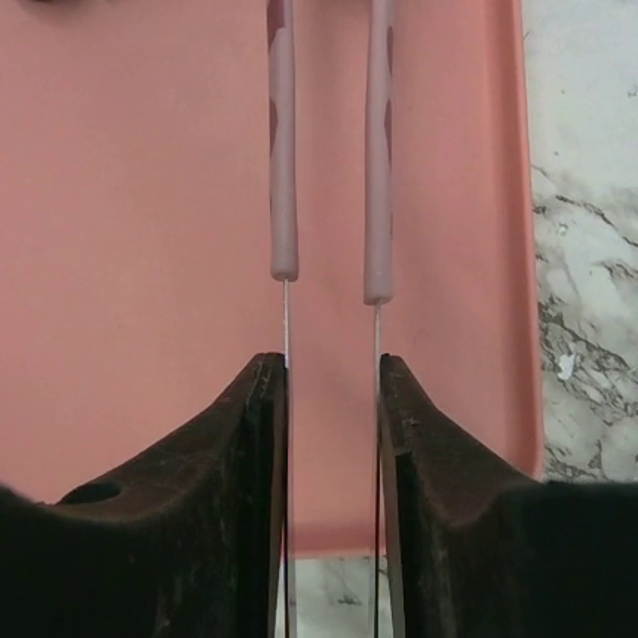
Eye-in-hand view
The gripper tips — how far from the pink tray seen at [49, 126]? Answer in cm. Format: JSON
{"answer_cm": 13.7}
